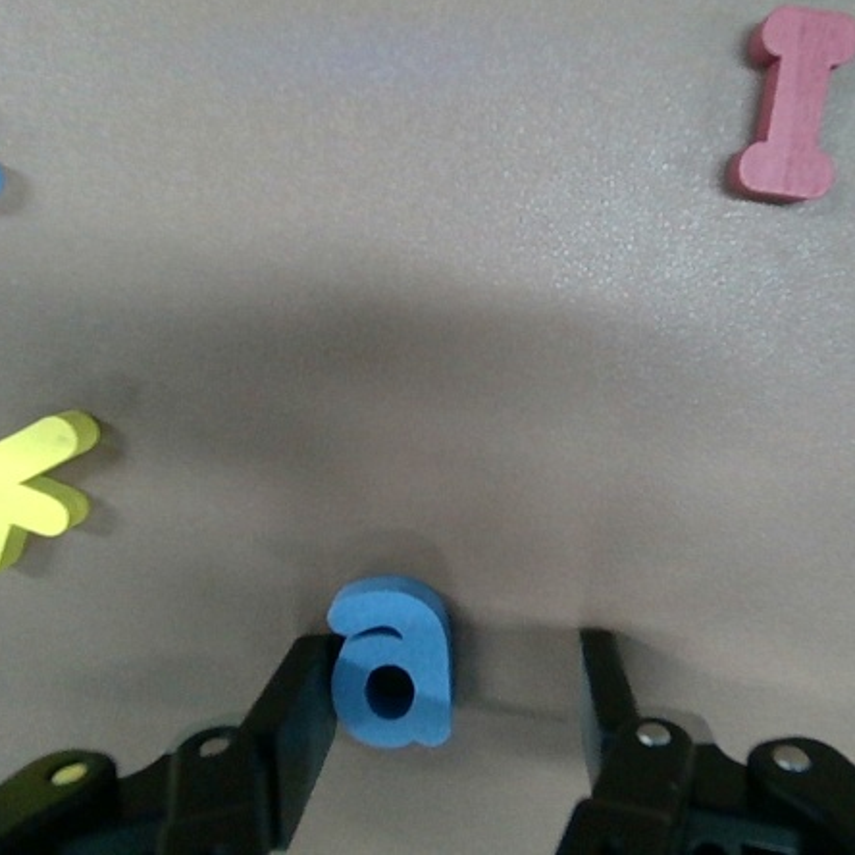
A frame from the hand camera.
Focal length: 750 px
The distance between the lens and the small blue letter at (391, 682) is 15.4cm.
To fit around the small blue letter at (391, 682), the fingers should spread 2.2cm.
The longest visible dimension of the small blue letter at (391, 682) is 3.4cm.
